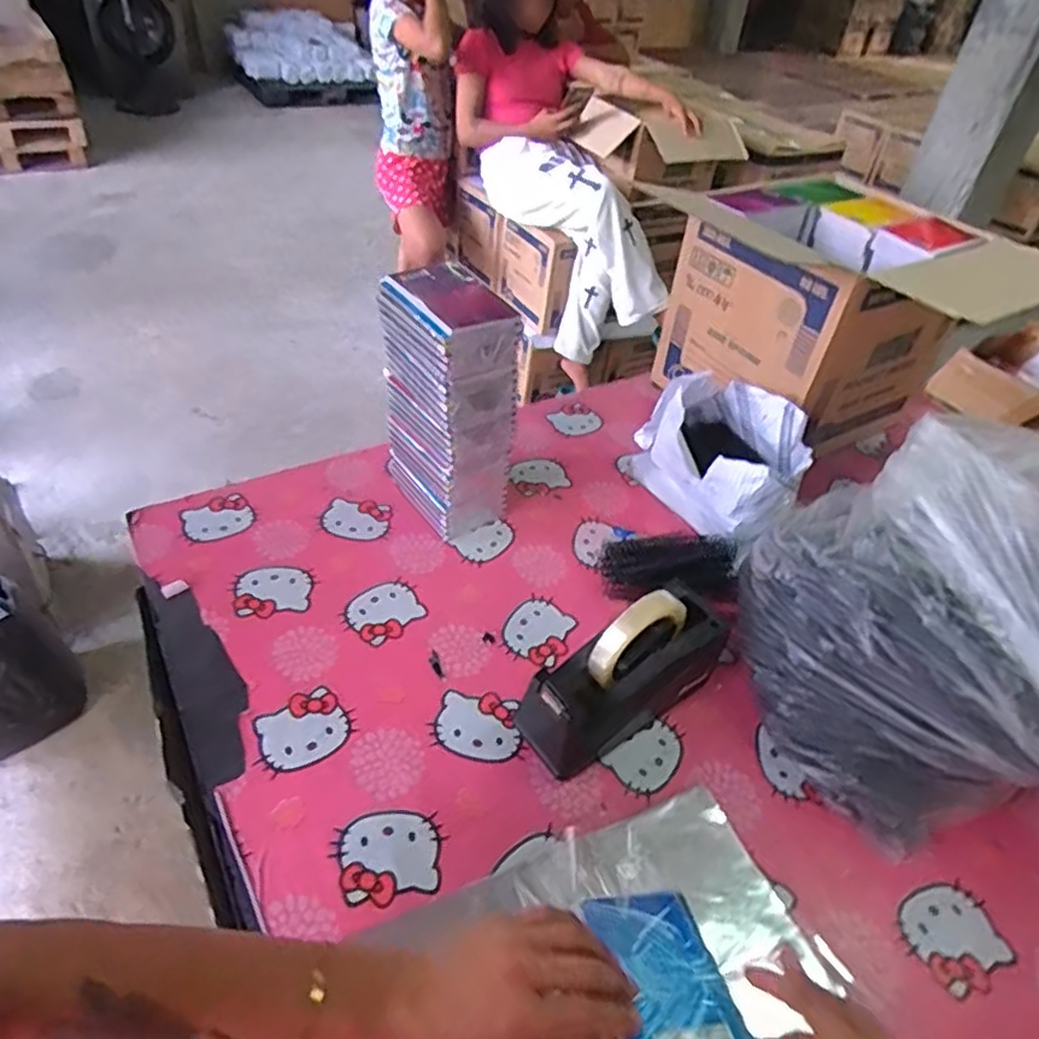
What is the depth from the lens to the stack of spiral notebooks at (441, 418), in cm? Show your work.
Edges: (442, 263), (459, 537)
Actual size parallel to the image plane ≈ 31.3 cm
Apparent size = sqrt((459 - 442)^2 + (537 - 263)^2) = 275 px
Focal length ≈ 690 px
Distance from the camera = focal length * actual size / apparent size = 690 * 31.3 / 275 = 78.5 cm
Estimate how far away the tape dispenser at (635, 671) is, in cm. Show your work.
Edges: (531, 749), (717, 613)
Actual size parallel to the image plane ≈ 21.6 cm
Apparent size = sqrt((717 - 531)^2 + (749 - 613)^2) = 230 px
Distance from the camera = focal length * actual size / apparent size = 690 * 21.6 / 230 = 64.8 cm
